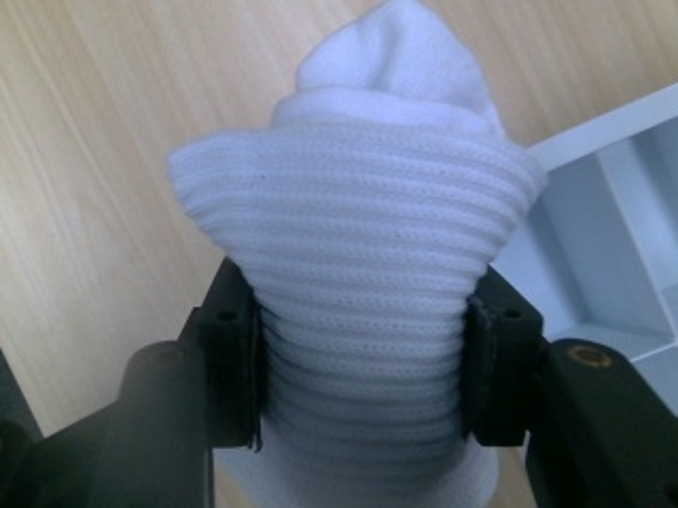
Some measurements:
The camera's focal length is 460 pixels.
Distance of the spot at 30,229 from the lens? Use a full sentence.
Seen from the camera, the spot at 30,229 lies at a depth of 8.7 inches.
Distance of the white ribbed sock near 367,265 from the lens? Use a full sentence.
Seen from the camera, the white ribbed sock near 367,265 lies at a depth of 3.0 inches.
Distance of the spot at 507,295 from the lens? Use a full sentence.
Seen from the camera, the spot at 507,295 lies at a depth of 3.2 inches.
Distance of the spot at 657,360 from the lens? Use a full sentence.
Seen from the camera, the spot at 657,360 lies at a depth of 7.3 inches.
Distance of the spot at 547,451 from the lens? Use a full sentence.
Seen from the camera, the spot at 547,451 lies at a depth of 2.8 inches.
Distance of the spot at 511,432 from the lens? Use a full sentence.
Seen from the camera, the spot at 511,432 lies at a depth of 3.1 inches.
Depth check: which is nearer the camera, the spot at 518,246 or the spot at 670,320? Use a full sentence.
Looking at the spot at 518,246 and the spot at 670,320, what sits nearer the lens is the spot at 670,320.
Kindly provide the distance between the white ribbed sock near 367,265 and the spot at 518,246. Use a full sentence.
A straight line from the white ribbed sock near 367,265 to the spot at 518,246 would be 6.8 inches long.
